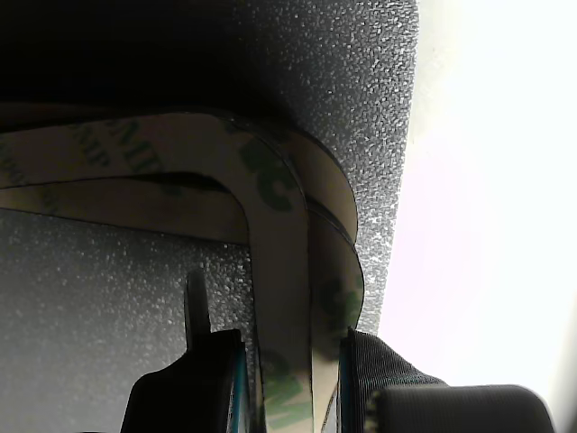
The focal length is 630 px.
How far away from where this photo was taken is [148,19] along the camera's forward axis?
0.405 feet

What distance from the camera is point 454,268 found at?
16.0cm

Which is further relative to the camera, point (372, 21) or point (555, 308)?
point (555, 308)

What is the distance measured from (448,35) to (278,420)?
9.5 cm

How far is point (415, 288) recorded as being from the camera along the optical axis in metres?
0.16

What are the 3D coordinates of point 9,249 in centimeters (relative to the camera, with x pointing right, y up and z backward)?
(-7.5, -0.5, -14.5)

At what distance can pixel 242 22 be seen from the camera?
4.97 inches

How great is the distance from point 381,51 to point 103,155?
0.07m

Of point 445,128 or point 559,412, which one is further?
point 559,412

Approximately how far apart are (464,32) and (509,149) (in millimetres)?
32

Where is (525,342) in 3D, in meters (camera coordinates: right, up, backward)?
(0.069, -0.034, -0.174)

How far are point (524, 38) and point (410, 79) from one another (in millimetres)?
31

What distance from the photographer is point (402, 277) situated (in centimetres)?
15.9

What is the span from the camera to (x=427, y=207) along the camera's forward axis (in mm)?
151

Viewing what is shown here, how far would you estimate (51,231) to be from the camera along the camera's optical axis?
0.474 ft

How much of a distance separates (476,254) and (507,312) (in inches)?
0.93

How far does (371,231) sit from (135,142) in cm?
6.9

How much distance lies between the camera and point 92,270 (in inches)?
5.92

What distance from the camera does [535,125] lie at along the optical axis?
143mm

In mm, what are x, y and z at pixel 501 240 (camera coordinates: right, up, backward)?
(54, -3, -157)

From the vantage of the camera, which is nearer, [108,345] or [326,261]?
[326,261]
